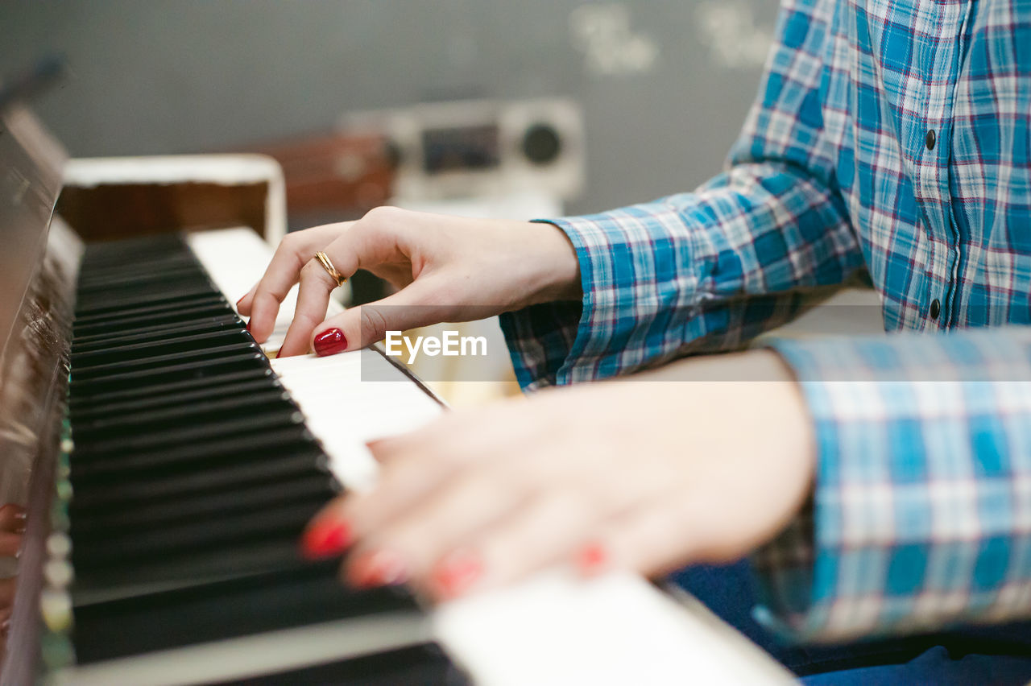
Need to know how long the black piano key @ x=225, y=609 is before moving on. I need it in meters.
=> 0.091 m
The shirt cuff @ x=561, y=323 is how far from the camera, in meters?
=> 0.622 m
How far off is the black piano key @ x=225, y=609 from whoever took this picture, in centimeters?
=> 33.2 cm
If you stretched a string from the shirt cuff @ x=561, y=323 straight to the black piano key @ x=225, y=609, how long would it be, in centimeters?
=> 32.0 cm
